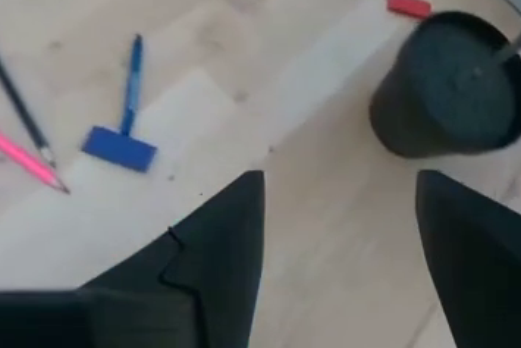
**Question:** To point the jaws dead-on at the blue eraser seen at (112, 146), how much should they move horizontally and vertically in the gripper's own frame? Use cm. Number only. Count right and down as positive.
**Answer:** -15.1, 8.9

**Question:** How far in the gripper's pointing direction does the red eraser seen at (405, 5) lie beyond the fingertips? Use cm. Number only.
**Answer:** 42.2

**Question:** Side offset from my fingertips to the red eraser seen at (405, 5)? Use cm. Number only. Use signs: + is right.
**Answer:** 10.1

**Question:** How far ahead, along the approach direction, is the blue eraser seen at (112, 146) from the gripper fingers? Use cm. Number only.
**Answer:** 22.6

